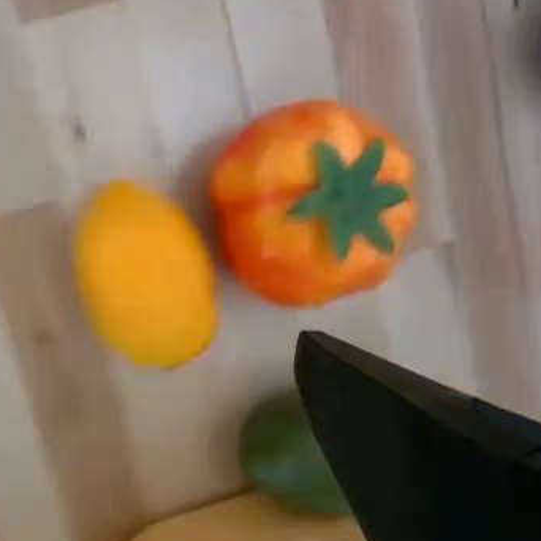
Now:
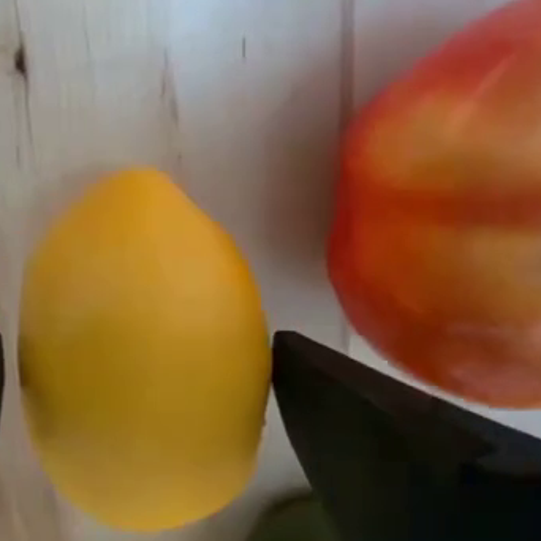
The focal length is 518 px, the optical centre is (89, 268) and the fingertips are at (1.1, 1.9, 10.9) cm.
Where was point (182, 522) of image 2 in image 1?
[180, 358]
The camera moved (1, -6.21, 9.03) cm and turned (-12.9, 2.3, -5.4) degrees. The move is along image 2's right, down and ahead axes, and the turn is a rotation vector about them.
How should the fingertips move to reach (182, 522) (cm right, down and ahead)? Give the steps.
Same point in image 1: (180, 358)
Lens distortion: small
Without the rotation = (180, 358) rotated by (12.9, -2.3, 5.4) degrees = (154, 247)
Parallax in y = 247 - 522 = -275 px
Pixels from centre = 247 - 268 = -21 px
Depth = (focal length × move down - pixels from centre × move ahead) / parallax = (518 × (-6.21) - (-21) × 9.03) / (-275) = (-3216.78 - (-189.63)) / (-275) = -3027.15 / (-275) = 11.0 cm
Right of the camera = (x - centre x) × depth / focal length = (182 - 89) × 11.0 / 518 = 2.0 cm
Down from the camera = (y - centre y) × depth / focal length = (522 - 268) × 11.0 / 518 = 5.4 cm
From the fingertips = (right, down, depth) - fingertips = (2.0, 5.4, 11.0) - (1.1, 1.9, 10.9) = (0.9, 3.5, 0.1) cm
Would closing now pinch that exact spot? no
